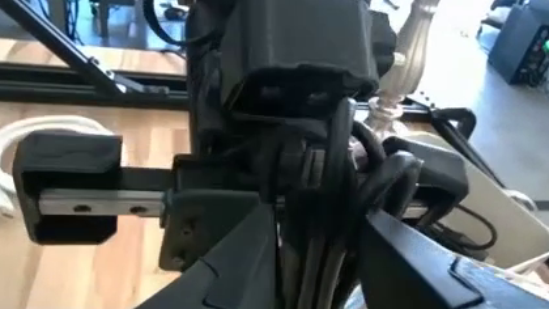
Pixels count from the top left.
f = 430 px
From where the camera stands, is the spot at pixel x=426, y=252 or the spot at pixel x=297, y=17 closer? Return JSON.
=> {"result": "spot at pixel x=426, y=252"}
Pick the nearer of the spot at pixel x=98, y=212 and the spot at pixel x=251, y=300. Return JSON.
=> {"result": "spot at pixel x=251, y=300"}
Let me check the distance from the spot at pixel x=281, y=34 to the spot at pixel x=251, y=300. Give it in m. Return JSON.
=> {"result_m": 0.091}
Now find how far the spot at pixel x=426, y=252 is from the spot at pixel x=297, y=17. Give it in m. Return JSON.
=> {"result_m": 0.087}
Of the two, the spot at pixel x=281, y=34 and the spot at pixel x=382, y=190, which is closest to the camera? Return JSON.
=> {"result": "spot at pixel x=382, y=190"}
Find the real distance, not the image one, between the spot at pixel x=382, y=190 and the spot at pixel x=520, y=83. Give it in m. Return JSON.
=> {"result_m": 3.828}
